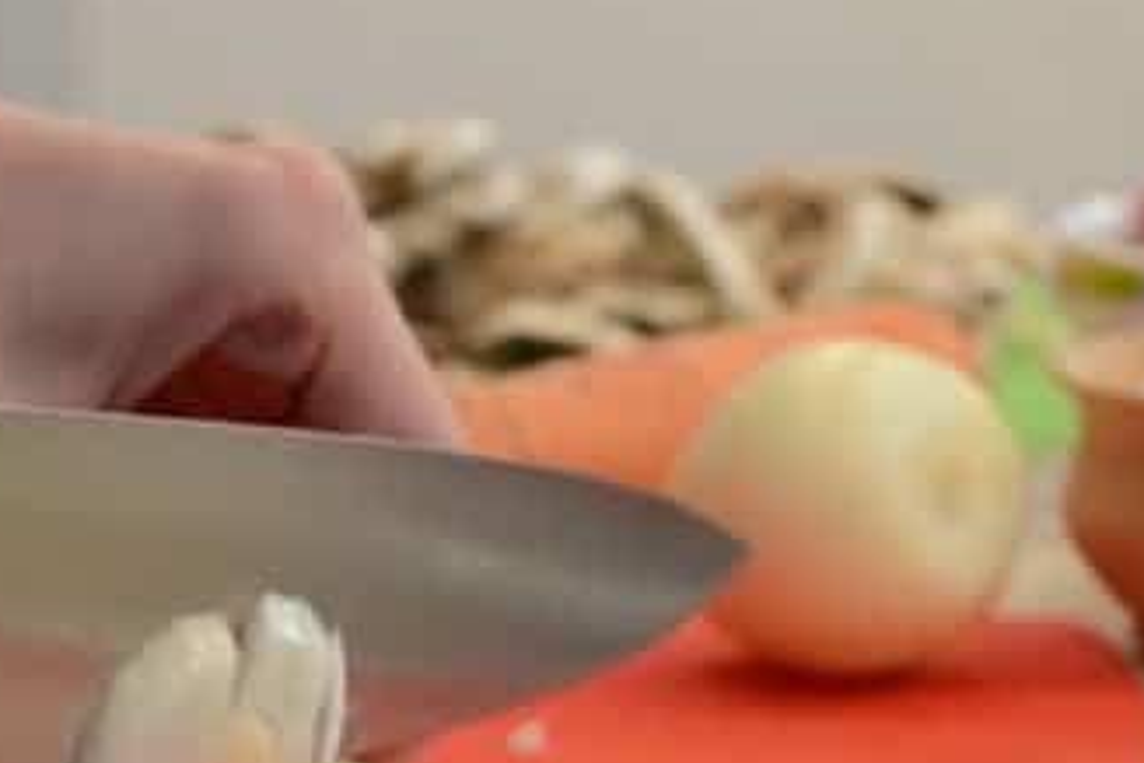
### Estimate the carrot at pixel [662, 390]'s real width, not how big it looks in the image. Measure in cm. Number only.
2.9

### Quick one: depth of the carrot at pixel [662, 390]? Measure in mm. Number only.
1029

